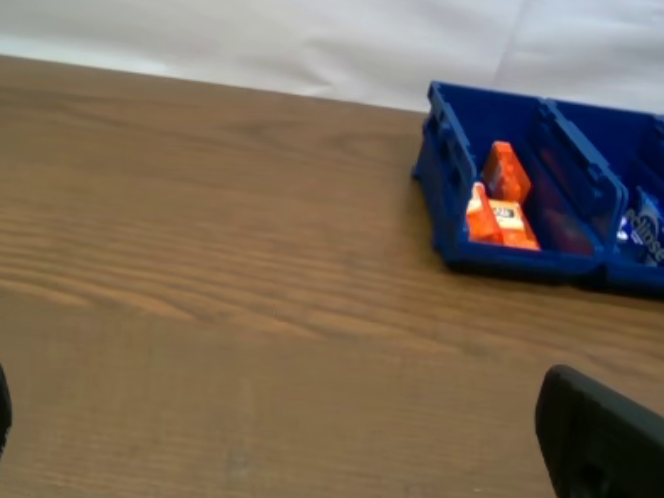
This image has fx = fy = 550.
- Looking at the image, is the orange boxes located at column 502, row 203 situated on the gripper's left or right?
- Right.
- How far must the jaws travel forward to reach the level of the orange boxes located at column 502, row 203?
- 0.315 m forward.
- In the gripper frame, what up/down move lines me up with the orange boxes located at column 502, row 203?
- 0.120 m down.
